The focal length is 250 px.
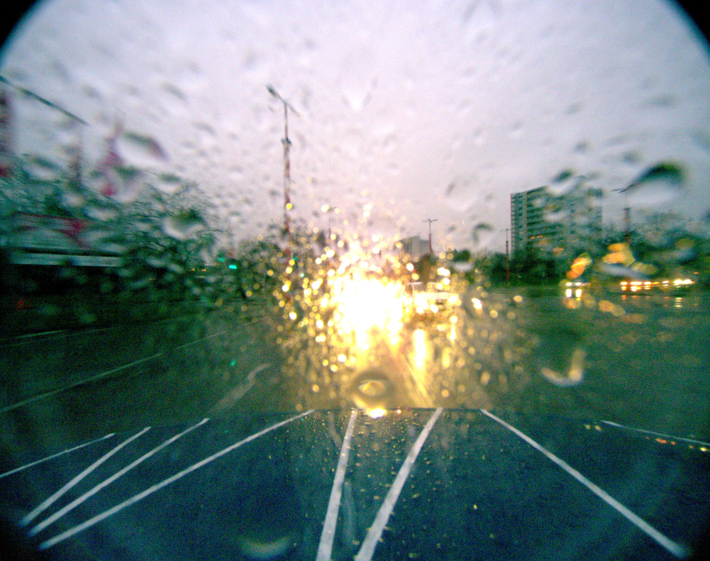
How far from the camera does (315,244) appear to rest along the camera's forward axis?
47589mm

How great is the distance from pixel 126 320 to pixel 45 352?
5469mm

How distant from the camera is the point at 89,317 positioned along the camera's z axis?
1188 centimetres

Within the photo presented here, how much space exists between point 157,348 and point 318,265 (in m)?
50.3

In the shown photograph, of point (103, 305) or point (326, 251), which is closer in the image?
point (103, 305)

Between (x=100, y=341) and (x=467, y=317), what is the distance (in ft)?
42.3

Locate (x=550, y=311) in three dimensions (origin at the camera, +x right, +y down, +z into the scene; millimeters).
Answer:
(9434, 1359, 12118)

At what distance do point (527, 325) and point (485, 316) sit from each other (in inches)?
91.7

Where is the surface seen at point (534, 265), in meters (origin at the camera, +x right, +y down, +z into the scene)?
(49.36, -4.81, 68.95)

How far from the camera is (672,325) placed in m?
8.20

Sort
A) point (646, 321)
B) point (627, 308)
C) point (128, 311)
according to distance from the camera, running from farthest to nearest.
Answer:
1. point (128, 311)
2. point (627, 308)
3. point (646, 321)

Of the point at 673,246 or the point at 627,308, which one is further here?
the point at 673,246

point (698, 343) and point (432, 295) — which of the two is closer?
point (698, 343)

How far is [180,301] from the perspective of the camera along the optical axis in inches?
1022

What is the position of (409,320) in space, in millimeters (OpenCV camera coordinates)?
(2529, 1745, 11834)

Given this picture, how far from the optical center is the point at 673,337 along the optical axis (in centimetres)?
672

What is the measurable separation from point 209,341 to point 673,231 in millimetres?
72132

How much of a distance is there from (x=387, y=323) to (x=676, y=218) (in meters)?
66.8

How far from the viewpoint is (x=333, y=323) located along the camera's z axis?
1024cm

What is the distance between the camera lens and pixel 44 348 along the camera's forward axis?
6.74 m

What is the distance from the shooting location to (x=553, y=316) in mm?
10423

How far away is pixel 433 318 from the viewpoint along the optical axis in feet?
36.4

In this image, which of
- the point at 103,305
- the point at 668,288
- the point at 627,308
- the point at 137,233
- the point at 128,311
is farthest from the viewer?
the point at 668,288
